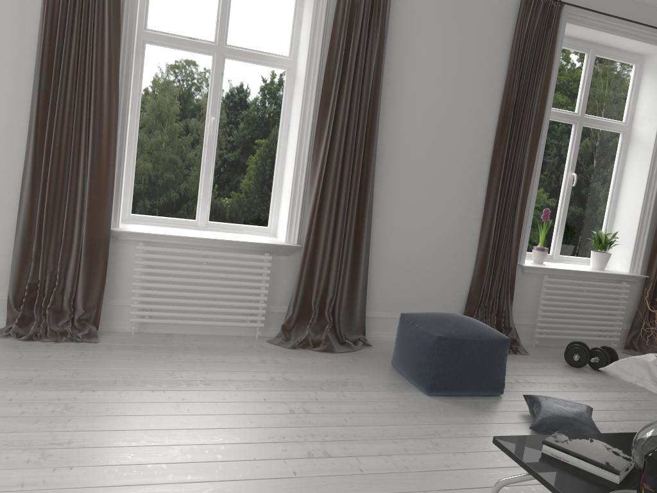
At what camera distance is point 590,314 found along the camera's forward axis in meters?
4.96

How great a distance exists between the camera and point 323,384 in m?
3.27

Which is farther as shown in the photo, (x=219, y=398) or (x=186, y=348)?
(x=186, y=348)

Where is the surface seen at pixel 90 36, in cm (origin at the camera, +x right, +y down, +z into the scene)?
(-139, -122, 332)

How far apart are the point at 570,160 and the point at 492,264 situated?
4.47 ft

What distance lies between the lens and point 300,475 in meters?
2.26

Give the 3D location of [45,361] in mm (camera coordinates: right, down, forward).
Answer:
(-1528, 623, 3076)

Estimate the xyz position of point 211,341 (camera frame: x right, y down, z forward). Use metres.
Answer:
(-0.78, 0.63, 3.79)

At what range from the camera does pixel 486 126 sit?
172 inches

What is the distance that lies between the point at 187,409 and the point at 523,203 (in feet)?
9.90

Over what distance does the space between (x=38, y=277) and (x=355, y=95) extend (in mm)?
2339

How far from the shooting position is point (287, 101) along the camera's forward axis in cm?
419

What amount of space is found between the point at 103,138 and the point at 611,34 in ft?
13.1

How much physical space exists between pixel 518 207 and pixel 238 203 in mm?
2183

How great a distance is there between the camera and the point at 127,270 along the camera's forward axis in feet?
12.2

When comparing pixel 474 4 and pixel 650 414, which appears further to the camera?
pixel 474 4

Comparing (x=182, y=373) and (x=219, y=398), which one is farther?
(x=182, y=373)

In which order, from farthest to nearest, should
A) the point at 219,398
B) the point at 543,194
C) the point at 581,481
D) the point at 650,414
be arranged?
the point at 543,194 > the point at 650,414 > the point at 219,398 > the point at 581,481

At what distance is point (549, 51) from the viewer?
4.33 m

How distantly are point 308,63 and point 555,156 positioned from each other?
8.05 feet

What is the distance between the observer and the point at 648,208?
4.98 meters

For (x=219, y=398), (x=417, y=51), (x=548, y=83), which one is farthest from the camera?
(x=548, y=83)

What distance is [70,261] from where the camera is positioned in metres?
3.50
